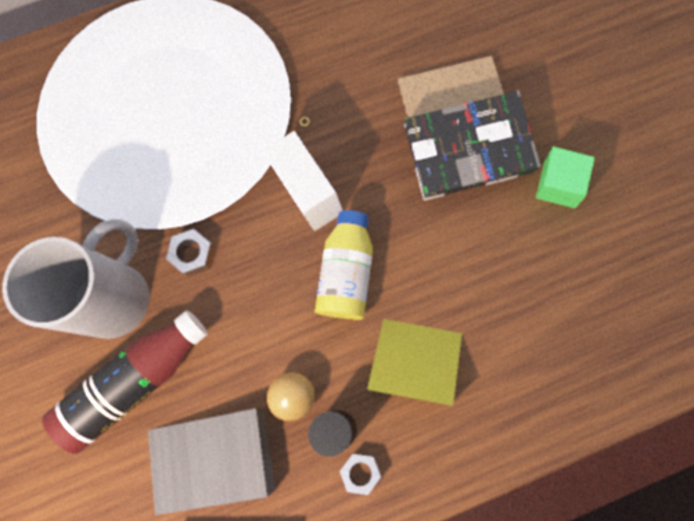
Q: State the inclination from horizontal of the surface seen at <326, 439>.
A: 0°.
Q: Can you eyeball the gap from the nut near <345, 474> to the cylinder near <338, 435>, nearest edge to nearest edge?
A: 0.7 centimetres.
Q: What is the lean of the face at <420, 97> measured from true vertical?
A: 90°.
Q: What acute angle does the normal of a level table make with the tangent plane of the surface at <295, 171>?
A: 90°.
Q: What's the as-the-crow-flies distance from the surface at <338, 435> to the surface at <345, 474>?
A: 5.4 centimetres.
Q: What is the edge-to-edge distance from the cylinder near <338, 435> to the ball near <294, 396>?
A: 1.2 centimetres.
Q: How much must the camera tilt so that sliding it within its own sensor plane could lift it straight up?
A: 77°.
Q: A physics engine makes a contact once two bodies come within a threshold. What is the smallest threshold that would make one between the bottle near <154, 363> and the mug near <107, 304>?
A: 2.0 centimetres.
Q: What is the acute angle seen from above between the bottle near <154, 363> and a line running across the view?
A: 40°.
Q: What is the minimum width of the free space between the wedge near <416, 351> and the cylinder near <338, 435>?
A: 2.9 centimetres.
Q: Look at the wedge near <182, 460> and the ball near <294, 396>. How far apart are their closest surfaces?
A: 1.0 centimetres.
